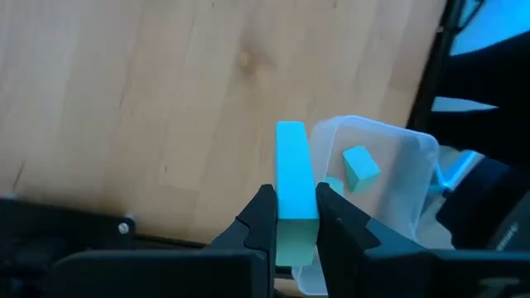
Q1. In a list sorted by increasing x-coordinate, would an object exactly at the image centre come before or after the teal block at pixel (359, 164)?
A1. before

Q2. If the camera's view of one object were obstructed by the other after lining them up, which would be doing the obstructing, the long mint-teal block at pixel (295, 173) or the teal block at pixel (359, 164)?
A2. the long mint-teal block

